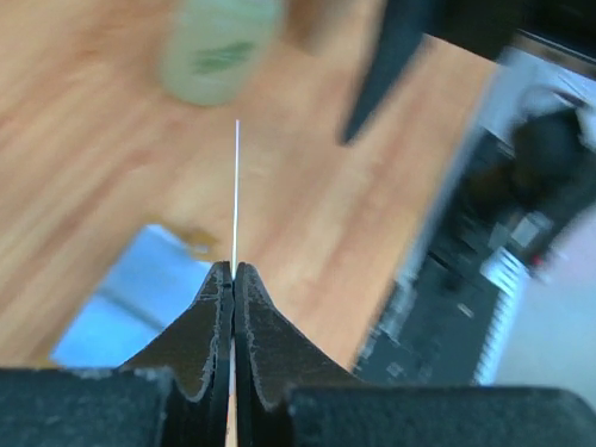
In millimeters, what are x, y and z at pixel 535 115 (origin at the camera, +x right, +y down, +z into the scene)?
(220, -102, 505)

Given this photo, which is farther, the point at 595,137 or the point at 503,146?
the point at 503,146

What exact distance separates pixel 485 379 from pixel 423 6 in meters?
0.406

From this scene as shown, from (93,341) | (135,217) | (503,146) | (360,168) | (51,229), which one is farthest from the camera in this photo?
(503,146)

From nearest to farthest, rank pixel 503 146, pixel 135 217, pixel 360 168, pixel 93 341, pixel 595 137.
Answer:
pixel 93 341 < pixel 135 217 < pixel 595 137 < pixel 360 168 < pixel 503 146

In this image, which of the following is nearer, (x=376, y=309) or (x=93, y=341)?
(x=93, y=341)

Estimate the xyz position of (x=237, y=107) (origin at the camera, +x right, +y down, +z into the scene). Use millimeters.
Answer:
(-61, -115, 508)

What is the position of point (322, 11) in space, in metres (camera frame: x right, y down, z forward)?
(0.025, -0.226, 0.549)

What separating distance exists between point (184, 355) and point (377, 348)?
0.425 m

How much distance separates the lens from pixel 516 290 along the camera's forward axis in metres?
0.585

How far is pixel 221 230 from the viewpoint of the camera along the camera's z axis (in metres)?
0.455

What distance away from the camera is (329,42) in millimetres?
596

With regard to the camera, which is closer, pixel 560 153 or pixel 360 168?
pixel 560 153

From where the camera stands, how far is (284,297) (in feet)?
1.517

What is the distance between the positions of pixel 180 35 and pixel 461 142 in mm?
371

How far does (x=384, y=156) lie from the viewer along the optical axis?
574 millimetres

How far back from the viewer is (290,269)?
474 mm

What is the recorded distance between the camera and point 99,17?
47.2cm

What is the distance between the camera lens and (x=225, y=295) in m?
0.115

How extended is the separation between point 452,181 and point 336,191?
0.153m

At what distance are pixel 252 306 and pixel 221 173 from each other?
378 mm

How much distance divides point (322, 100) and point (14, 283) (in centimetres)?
35.7

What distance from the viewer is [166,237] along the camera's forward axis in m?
0.420
